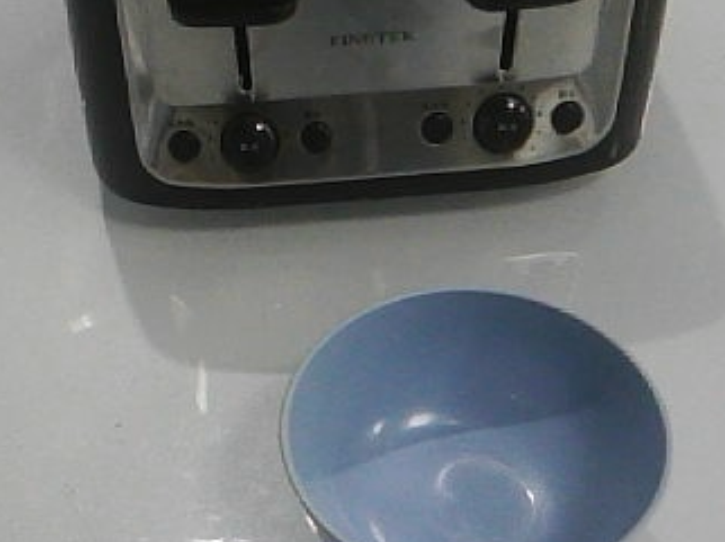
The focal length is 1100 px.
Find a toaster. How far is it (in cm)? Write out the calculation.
Position in the image: (271, 64)
Edges: (77, 65), (651, 65)
Span in pixels = 651 - 77 = 574 px
Actual span ≈ 25.3 cm
Distance from the camera = focal length · actual span / span in pixels = 1100 · 25.3 / 574 = 48.5 cm
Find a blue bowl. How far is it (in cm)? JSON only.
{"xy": [476, 441], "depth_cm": 43.8}
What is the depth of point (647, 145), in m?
0.57
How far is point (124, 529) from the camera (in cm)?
43.1
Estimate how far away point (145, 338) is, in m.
0.50
